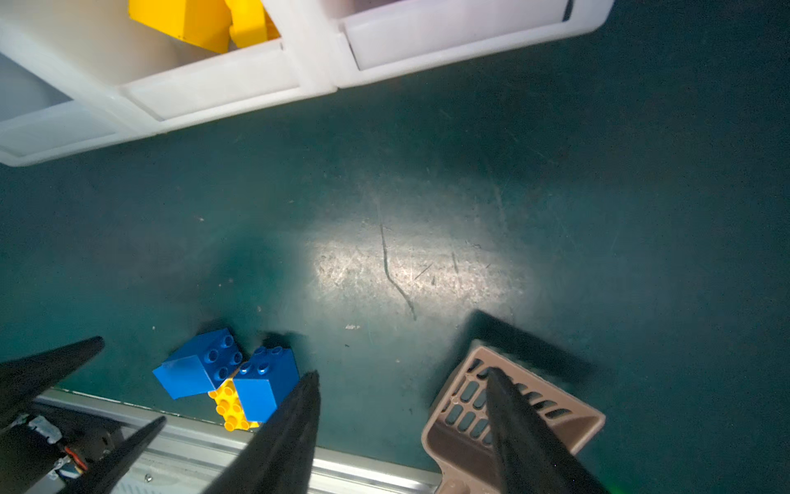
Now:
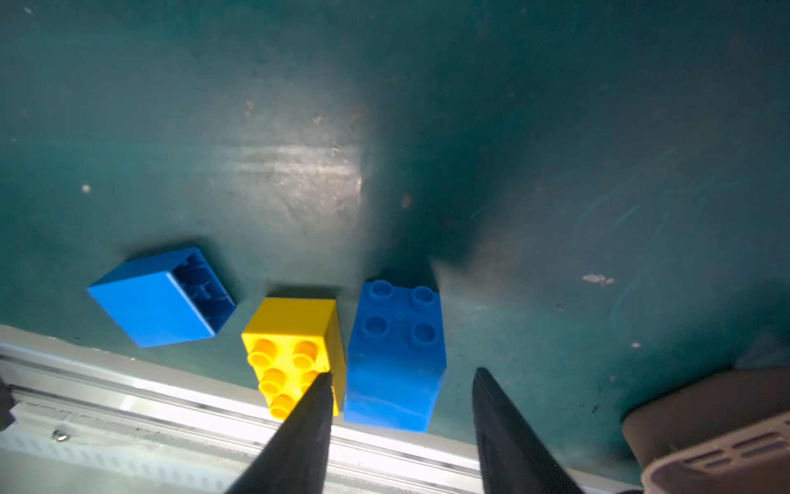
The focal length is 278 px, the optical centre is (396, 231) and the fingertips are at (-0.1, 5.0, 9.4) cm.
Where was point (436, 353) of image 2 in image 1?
[267, 375]
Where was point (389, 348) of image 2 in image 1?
[247, 375]
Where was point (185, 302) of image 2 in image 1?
[199, 365]
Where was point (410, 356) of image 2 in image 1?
[255, 378]
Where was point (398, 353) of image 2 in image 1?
[250, 377]
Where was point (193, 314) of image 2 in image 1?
[202, 372]
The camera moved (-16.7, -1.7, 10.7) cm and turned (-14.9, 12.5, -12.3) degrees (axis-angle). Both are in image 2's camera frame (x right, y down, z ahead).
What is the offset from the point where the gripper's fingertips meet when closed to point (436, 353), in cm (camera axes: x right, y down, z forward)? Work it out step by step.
In image 1: (267, 375)
Lens distortion: small
Corrected for the turn = (267, 375) rotated by (14.9, -12.5, 12.3) degrees = (177, 269)
Parallax in x = 177 − 436 = -259 px
Pixels from centre = 177 − 396 = -219 px
Depth = (focal length × move right − pixels from centre × move ahead) ÷ parallax = (278 × (-16.7) − (-219) × 10.7) ÷ (-259) = (-4642.6 − (-2343.3)) ÷ (-259) = -2299.3 ÷ (-259) = 8.9 cm
Right of the camera ≈ 1.3 cm
Down from the camera ≈ 3.6 cm
Offset = (right, down, depth) − fingertips = (1.3, 3.6, 8.9) − (-0.1, 5.0, 9.4) = (1.4, -1.4, -0.5) cm
Between the fingers? maybe
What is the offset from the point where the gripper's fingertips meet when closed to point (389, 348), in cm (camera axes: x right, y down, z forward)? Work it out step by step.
In image 1: (247, 375)
Lens distortion: small
Corrected for the turn = (247, 375) rotated by (14.9, -12.5, 12.3) degrees = (152, 265)
Parallax in x = 152 − 389 = -237 px
Pixels from centre = 152 − 396 = -244 px
Depth = (focal length × move right − pixels from centre × move ahead) ÷ parallax = (278 × (-16.7) − (-244) × 10.7) ÷ (-237) = (-4642.6 − (-2610.8)) ÷ (-237) = -2031.8 ÷ (-237) = 8.6 cm
Right of the camera ≈ -0.2 cm
Down from the camera ≈ 3.4 cm
Offset = (right, down, depth) − fingertips = (-0.2, 3.4, 8.6) − (-0.1, 5.0, 9.4) = (-0.1, -1.6, -0.8) cm
Between the fingers? no
